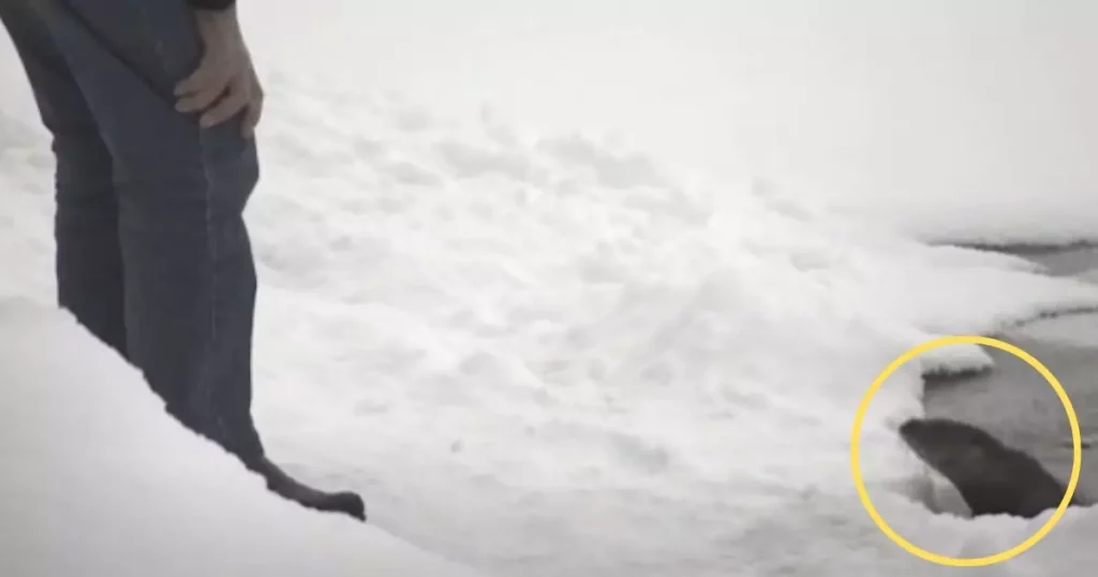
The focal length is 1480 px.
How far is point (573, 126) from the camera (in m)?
3.231
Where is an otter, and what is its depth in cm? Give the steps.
Location: (985, 470)
Edges: (902, 426), (1084, 504)
Size in pixels = sqrt((1084 - 902)**2 + (504 - 426)**2) = 198 px
True size ~ 37.8 cm
Depth = focal length * true size / size in pixels = 1480 * 37.8 / 198 = 282.5 cm
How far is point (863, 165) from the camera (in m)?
3.191
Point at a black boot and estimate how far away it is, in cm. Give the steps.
Location: (310, 492)
Edges: (248, 468), (365, 515)
Size in pixels = sqrt((365 - 248)**2 + (515 - 468)**2) = 126 px
True size ~ 23.1 cm
Depth = focal length * true size / size in pixels = 1480 * 23.1 / 126 = 271.3 cm
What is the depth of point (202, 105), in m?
2.536
